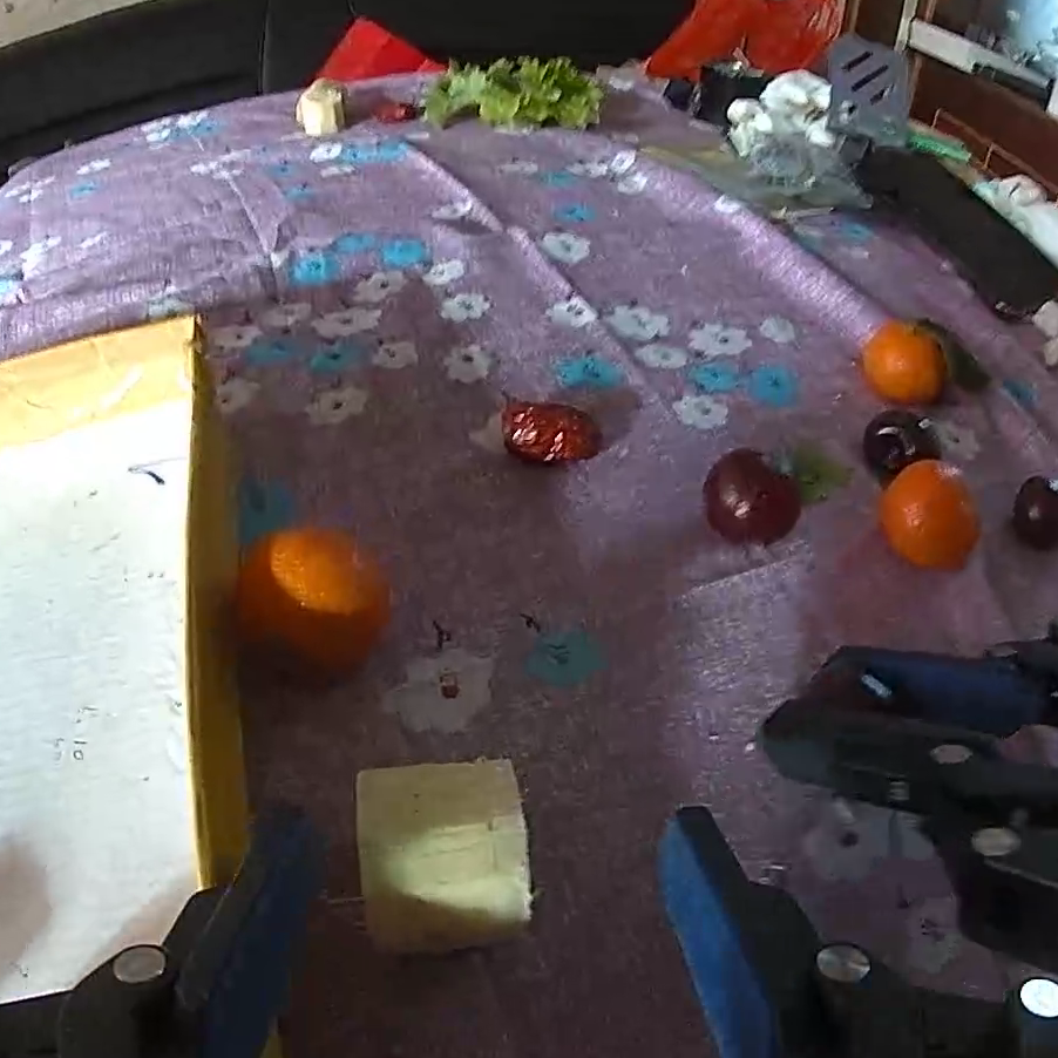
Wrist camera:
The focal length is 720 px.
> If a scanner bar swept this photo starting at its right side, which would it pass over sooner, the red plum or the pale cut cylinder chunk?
the red plum
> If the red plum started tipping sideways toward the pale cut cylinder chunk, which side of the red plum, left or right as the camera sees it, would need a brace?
left
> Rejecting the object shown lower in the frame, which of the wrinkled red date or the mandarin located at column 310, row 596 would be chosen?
the wrinkled red date
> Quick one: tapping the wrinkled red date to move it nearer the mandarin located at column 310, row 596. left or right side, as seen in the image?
right
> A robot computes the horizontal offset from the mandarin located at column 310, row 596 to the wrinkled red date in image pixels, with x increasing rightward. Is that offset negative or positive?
positive
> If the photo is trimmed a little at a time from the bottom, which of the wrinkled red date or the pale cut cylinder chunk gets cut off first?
the pale cut cylinder chunk
